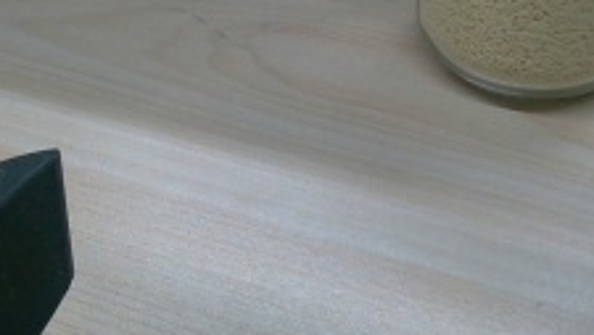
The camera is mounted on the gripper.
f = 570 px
As for the point at x=114, y=185 and the point at x=1, y=302, the farther away is the point at x=114, y=185.
The Euclidean distance from the point at x=465, y=61 to the point at x=487, y=270 measures 8.3cm.
In the depth comparison of the point at x=465, y=61 and the point at x=487, y=270, the closer one is the point at x=487, y=270.
The camera sees the point at x=183, y=325 at a depth of 16.0cm.
The point at x=159, y=304 appears at a camera distance of 16.4cm.
The point at x=468, y=288 lies at roughly 16.5cm from the camera.
